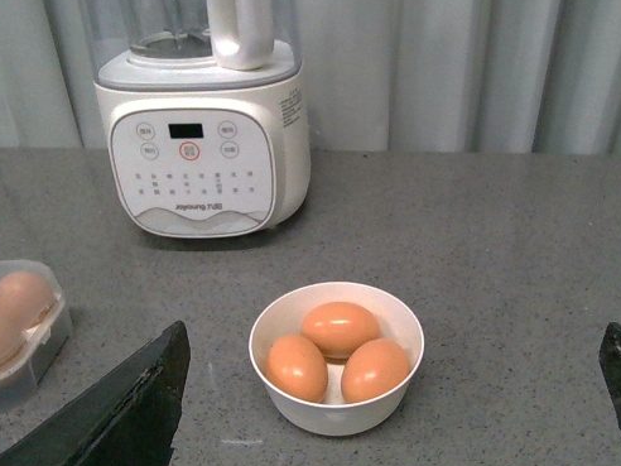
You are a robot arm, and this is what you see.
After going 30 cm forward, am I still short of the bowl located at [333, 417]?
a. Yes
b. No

b

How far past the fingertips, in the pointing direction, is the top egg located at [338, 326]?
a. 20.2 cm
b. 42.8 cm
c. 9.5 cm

a

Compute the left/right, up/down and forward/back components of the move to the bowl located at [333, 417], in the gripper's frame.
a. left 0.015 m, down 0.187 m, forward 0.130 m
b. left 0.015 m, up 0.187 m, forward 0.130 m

a

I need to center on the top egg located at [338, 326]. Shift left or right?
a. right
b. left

b

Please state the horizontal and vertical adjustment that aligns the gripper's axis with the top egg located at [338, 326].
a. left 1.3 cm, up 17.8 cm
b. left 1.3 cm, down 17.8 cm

b

